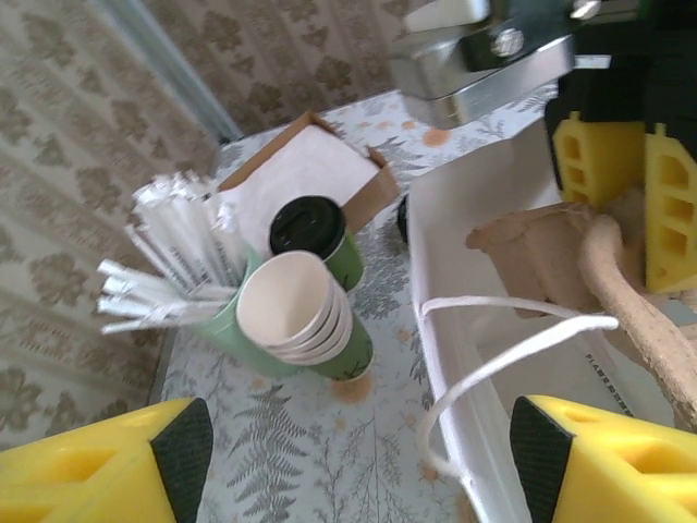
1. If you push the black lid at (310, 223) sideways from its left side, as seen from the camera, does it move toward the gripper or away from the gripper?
Toward the gripper
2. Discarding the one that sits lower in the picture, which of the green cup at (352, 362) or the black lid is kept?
The black lid
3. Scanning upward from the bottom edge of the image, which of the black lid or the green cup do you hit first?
The green cup
